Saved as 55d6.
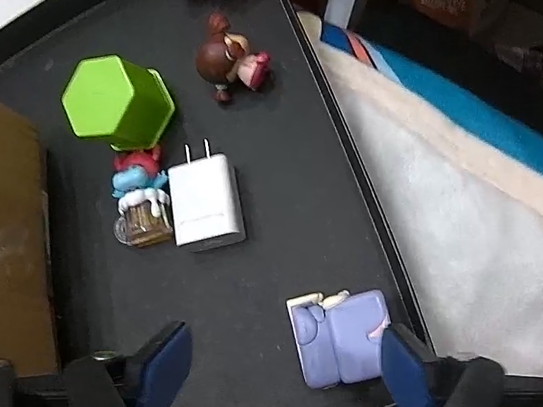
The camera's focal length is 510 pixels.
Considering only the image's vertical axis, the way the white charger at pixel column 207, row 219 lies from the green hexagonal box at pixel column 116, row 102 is down.
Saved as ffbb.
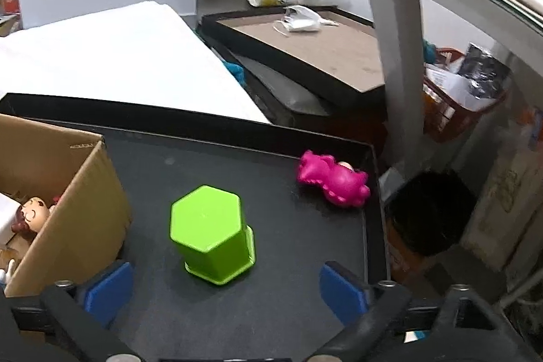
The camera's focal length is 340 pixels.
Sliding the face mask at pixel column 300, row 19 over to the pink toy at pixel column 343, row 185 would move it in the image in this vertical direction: down.
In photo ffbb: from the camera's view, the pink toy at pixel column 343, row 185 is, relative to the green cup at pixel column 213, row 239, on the right.
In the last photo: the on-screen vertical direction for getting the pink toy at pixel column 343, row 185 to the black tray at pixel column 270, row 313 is down
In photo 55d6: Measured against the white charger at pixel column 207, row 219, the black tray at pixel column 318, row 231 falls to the right in the image.
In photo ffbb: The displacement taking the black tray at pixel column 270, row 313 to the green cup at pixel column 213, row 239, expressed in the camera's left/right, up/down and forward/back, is 4 cm to the left, 6 cm up and 2 cm back.
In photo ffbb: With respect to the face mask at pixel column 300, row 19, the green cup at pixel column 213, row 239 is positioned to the left in the frame.
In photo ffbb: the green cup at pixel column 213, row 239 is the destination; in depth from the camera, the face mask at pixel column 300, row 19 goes closer
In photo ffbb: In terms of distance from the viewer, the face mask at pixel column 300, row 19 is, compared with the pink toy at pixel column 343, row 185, farther.
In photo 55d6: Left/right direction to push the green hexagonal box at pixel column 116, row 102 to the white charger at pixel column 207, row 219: right.
